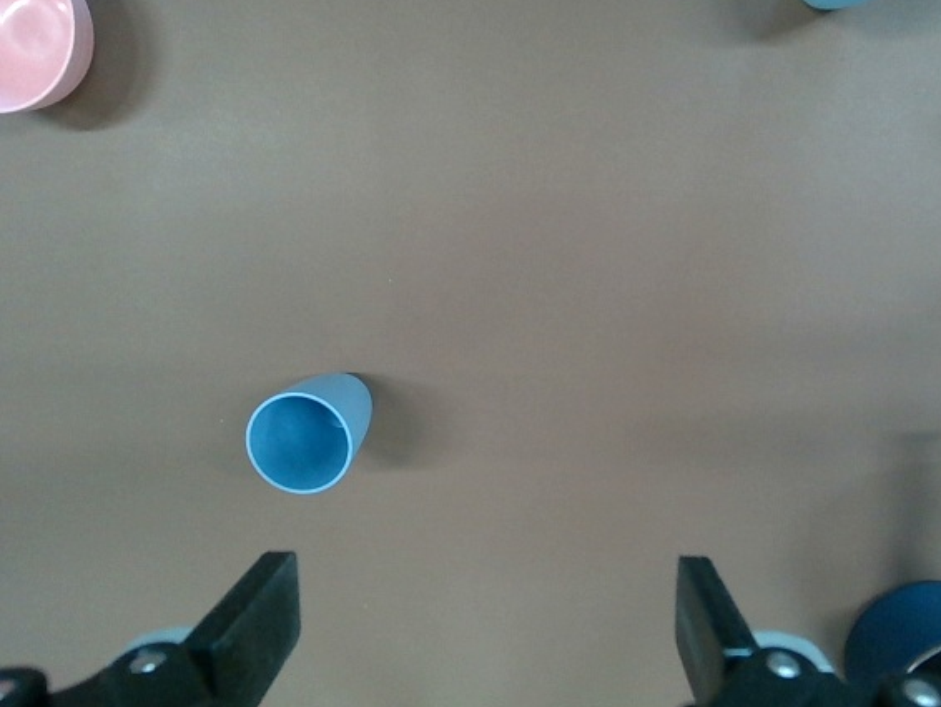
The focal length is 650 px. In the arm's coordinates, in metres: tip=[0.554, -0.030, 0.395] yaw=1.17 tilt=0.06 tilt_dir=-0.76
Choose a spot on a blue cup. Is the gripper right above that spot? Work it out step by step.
Blue cup: pixel (305, 435)
Going straight down, the gripper lands at: (528, 327)
Error right in the picture: about -0.184 m
Error up in the picture: about -0.082 m
Picture right, in the arm's axes = (cos(yaw), sin(yaw)) = (cos(1.17), sin(1.17)) = (0.390, 0.921)
Picture up, in the arm's axes = (-sin(yaw), cos(yaw)) = (-0.921, 0.390)
Move = error right * picture right + error up * picture up = -0.184 * (0.390, 0.921) + (-0.082) * (-0.921, 0.390) = (0.004, -0.201) m
New position = tip + move = (0.554, -0.030) + (0.004, -0.201) = (0.558, -0.231) m
Length of the move = sqrt(0.004^2 + (-0.201)^2) = 0.201 m
Lined up (within 0.02 m)? 0.201 >= 0.02, so no
